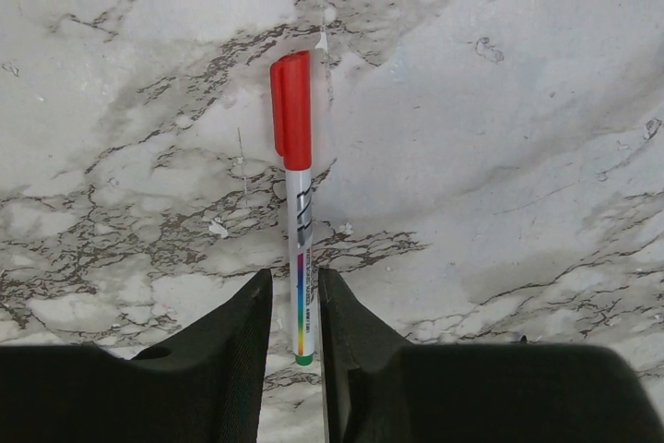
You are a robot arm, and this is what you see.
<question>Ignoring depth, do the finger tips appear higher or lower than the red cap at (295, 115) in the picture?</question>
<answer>Lower</answer>
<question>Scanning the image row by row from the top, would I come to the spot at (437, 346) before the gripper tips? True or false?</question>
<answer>False</answer>
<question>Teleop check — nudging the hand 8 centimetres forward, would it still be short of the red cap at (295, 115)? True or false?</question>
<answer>False</answer>
